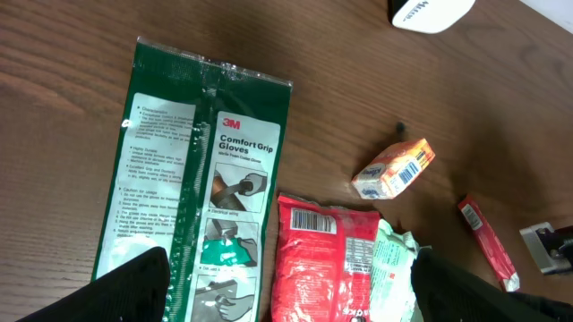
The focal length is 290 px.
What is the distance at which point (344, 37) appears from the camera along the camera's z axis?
0.33m

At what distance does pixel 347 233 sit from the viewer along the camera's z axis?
0.27 metres

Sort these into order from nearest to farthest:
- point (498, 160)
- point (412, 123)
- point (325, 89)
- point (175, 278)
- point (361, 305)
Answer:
1. point (175, 278)
2. point (361, 305)
3. point (325, 89)
4. point (412, 123)
5. point (498, 160)

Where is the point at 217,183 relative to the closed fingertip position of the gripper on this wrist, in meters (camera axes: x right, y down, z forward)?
(-0.060, -0.015, 0.153)

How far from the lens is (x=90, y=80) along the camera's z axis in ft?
0.77

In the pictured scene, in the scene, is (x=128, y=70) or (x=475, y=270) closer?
(x=128, y=70)

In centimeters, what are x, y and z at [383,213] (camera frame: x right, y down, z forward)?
(10.8, 5.9, 33.1)

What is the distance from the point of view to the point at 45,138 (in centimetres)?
22.1

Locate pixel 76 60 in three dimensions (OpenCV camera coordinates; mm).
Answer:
(-172, -82, 233)

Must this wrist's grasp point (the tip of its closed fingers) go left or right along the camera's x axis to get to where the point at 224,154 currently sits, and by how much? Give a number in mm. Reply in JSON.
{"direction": "left", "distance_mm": 55}

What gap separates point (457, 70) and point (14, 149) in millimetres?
487

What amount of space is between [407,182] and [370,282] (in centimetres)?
10.1

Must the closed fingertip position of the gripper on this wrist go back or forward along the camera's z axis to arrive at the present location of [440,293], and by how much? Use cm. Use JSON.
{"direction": "back", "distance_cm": 1.8}

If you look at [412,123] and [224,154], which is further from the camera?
[412,123]

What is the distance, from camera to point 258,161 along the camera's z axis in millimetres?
265

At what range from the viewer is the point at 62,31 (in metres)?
0.23

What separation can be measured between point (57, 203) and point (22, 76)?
0.10 m

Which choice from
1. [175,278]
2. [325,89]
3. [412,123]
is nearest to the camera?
[175,278]

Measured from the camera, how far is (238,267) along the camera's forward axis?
0.25 meters

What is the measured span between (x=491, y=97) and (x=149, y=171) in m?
0.46

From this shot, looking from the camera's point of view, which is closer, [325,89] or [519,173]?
[325,89]

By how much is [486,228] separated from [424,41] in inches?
10.08

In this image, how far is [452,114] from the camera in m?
0.39

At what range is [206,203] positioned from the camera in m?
0.24

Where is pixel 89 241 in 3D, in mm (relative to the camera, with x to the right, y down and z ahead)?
(-156, 62, 225)

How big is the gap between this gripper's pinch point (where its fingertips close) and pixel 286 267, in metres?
0.17

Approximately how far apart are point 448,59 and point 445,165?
14.7cm
